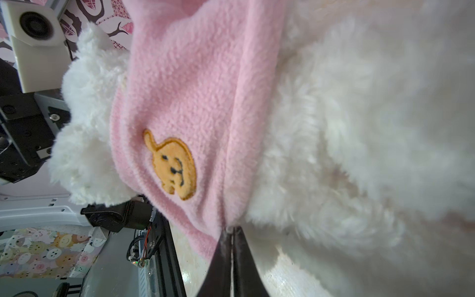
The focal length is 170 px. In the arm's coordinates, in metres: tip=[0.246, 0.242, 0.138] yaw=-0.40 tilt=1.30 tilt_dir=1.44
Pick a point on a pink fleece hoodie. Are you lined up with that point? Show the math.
Pink fleece hoodie: at (188, 116)
Spot straight below the gripper: (228, 235)
Offset right in the picture ~ 0.022 m (measured in the arm's xy plane; from this camera angle, the point appears left of the landing spot)
Offset up in the picture ~ 0.036 m
Picture right, in the arm's axes = (cos(yaw), sin(yaw)) = (cos(-0.40), sin(-0.40)) = (0.921, -0.389)
Picture up, in the arm's axes = (-sin(yaw), cos(yaw)) = (0.389, 0.921)
Move = offset right * picture right + offset up * picture up = 0.022 * (0.921, -0.389) + 0.036 * (0.389, 0.921) = (0.034, 0.025) m
Target = tip + move = (0.246, 0.242) + (0.034, 0.025) = (0.280, 0.267) m
Distance to move = sqrt(0.034**2 + 0.025**2) = 0.042 m
Lined up (within 0.02 m)? 0.042 >= 0.02, so no
